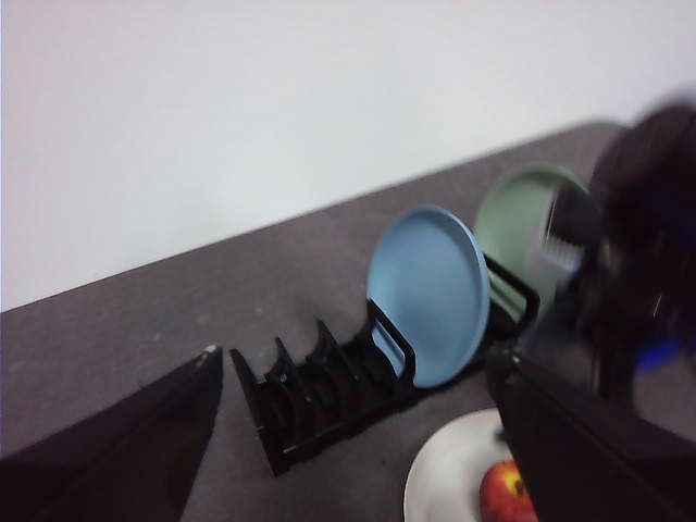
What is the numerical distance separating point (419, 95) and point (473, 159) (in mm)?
191

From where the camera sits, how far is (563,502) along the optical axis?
95 millimetres

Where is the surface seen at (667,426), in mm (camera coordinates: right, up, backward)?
(312, -166, -497)

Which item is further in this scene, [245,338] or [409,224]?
[245,338]

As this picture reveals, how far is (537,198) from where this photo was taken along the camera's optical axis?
1.984 feet

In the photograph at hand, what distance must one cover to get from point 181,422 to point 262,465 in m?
0.457

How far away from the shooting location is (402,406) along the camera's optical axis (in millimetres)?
548

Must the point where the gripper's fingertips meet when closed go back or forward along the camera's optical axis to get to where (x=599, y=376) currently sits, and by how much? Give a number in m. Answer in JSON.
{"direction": "forward", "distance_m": 0.205}

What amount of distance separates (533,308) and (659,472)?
53.0cm

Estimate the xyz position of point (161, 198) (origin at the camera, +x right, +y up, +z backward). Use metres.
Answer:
(-0.319, 0.104, -0.812)

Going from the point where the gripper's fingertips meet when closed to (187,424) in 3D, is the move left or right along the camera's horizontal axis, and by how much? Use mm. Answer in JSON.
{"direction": "left", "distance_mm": 36}

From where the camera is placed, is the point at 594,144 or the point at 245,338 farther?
the point at 594,144

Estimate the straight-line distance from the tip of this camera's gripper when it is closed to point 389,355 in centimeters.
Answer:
47.6

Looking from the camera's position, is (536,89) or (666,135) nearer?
(666,135)

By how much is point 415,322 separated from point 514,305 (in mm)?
134

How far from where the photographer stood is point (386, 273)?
62.6cm

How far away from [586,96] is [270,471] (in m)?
0.974

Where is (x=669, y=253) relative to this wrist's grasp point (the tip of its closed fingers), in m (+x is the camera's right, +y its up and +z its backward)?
(0.171, 0.031, -0.138)

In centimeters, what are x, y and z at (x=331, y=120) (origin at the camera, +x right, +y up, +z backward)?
(-4.4, 24.8, -86.4)

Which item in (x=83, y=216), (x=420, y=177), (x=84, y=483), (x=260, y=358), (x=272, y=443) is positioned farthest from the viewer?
(x=420, y=177)

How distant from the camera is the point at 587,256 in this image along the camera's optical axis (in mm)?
334

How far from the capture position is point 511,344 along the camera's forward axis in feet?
1.911

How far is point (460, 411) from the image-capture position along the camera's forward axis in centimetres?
54.2

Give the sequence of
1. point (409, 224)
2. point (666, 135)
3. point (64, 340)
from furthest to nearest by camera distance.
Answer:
point (64, 340), point (409, 224), point (666, 135)

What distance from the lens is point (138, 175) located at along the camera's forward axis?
77.9 centimetres

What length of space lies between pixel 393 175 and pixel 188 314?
474mm

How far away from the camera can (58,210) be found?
0.754 metres
